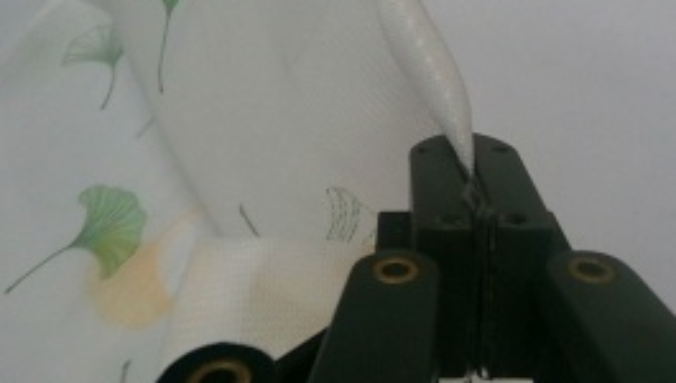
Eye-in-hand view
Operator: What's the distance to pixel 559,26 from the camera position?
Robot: It's about 23.5cm away.
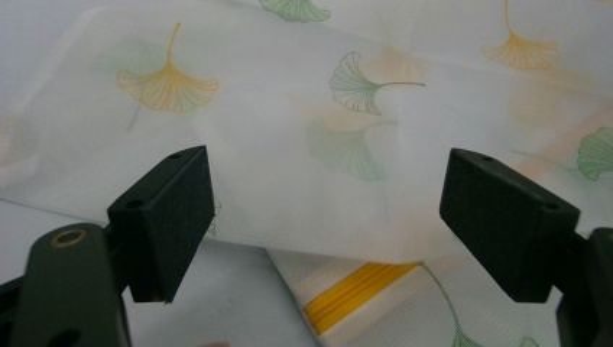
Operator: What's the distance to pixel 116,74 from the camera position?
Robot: It's about 20.1cm away.
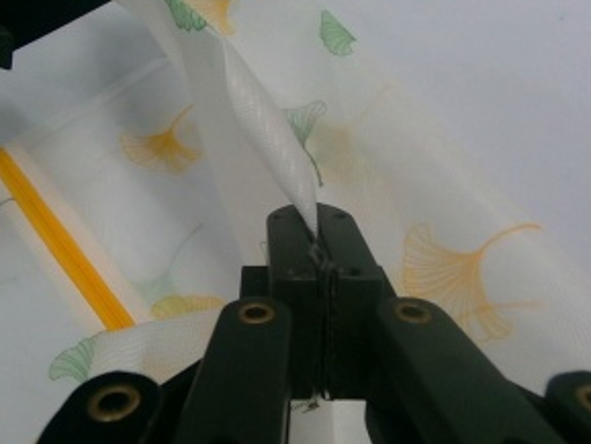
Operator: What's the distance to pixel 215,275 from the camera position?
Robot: It's about 20.3cm away.
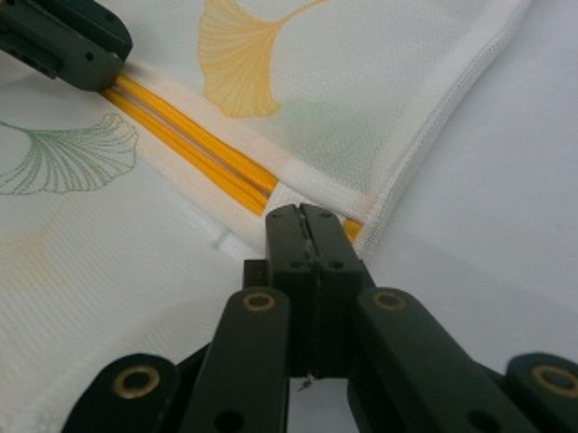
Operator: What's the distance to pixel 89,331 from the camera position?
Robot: It's about 9.9cm away.
